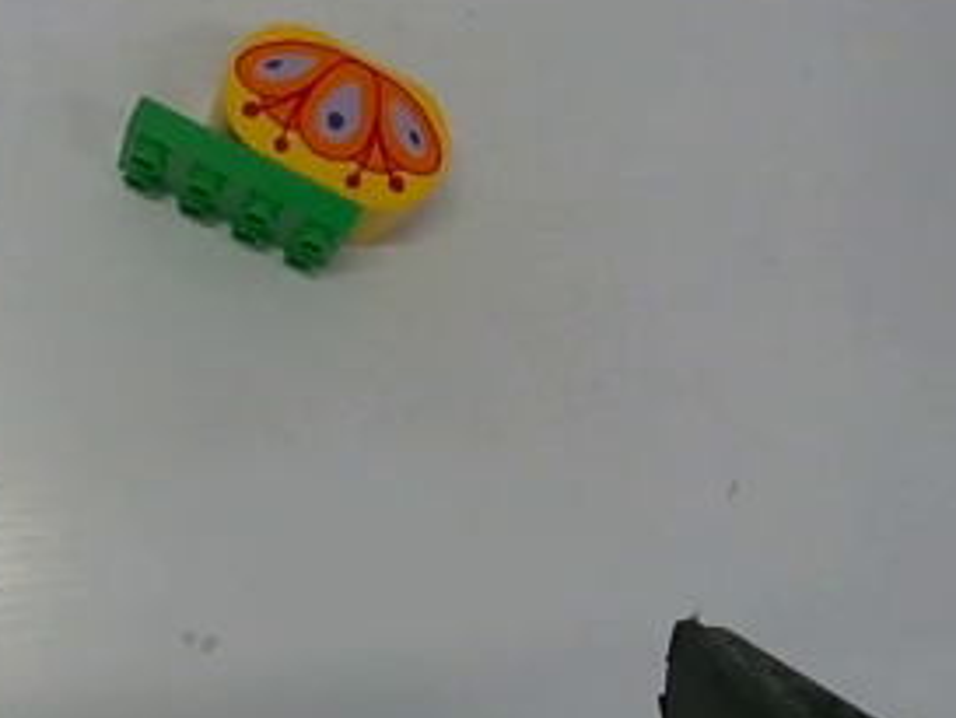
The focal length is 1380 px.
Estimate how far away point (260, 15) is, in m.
0.390
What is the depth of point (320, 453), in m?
0.380
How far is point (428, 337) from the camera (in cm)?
39.1
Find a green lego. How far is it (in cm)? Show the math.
Pixel: (218, 180)
Endpoints: (129, 137), (342, 243)
Span in pixels = √((342 − 129)² + (243 − 137)²) = 238 px
Real span ≈ 6.1 cm
Distance = focal length × real span / span in pixels = 1380 × 6.1 / 238 = 35.4 cm
